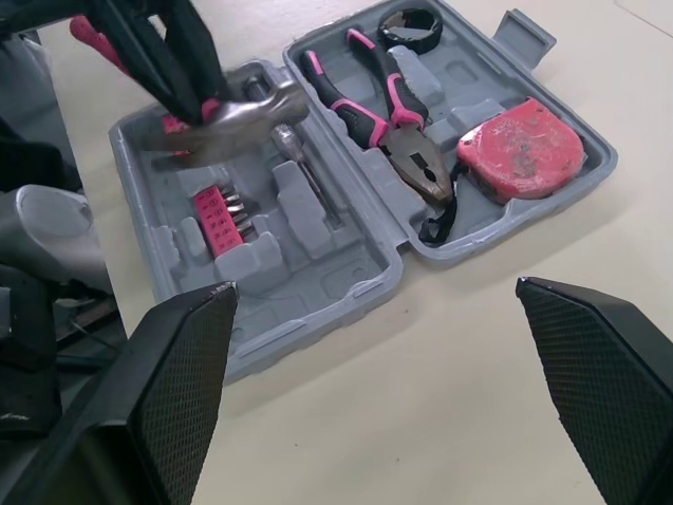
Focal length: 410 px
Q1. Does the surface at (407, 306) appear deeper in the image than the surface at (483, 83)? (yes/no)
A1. No

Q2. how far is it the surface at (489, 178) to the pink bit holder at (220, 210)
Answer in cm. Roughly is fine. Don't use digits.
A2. Fifteen centimetres

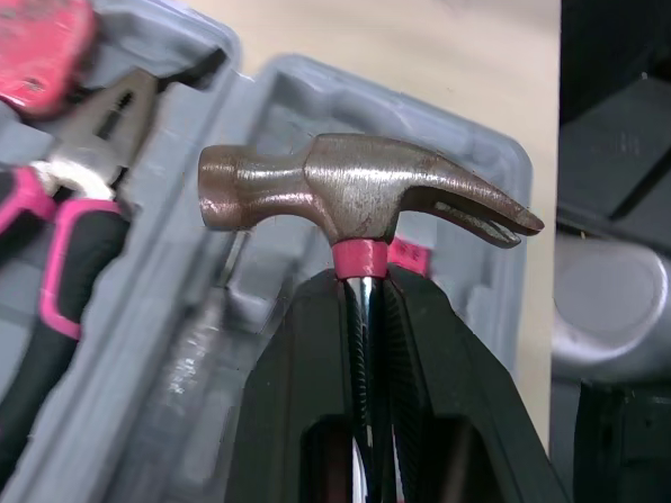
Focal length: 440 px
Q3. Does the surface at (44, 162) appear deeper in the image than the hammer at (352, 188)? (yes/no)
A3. Yes

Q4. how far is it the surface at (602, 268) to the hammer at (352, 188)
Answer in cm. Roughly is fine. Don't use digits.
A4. Twenty-six centimetres

